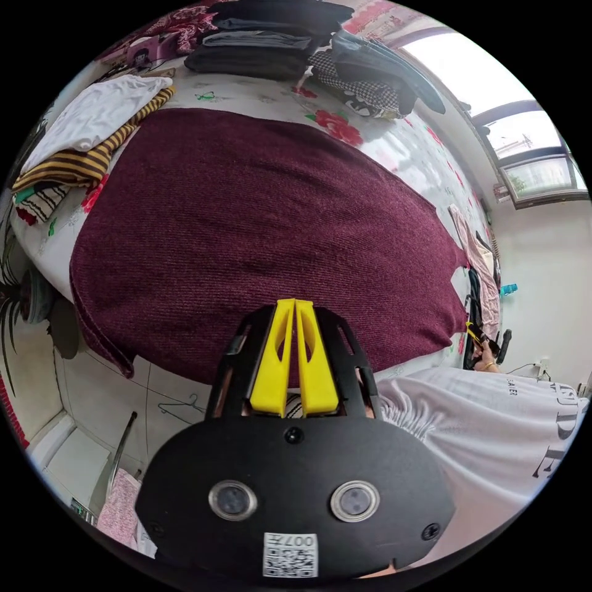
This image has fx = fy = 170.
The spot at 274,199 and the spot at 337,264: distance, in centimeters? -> 13.6
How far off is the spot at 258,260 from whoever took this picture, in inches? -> 8.4
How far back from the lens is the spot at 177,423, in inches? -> 33.4
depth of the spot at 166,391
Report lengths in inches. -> 33.2
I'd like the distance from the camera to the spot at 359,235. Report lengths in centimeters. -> 27.6
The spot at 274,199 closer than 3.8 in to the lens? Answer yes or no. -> no
